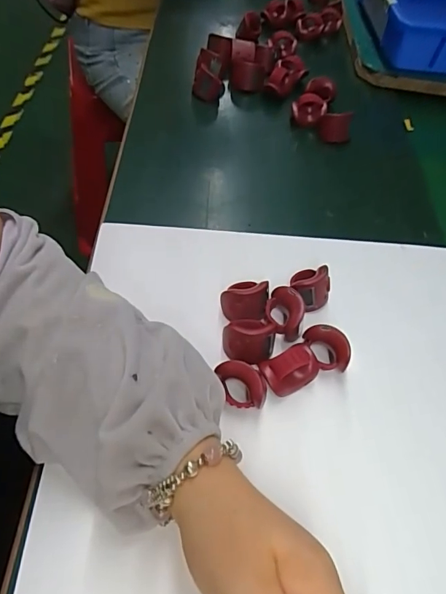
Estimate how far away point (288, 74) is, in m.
0.525
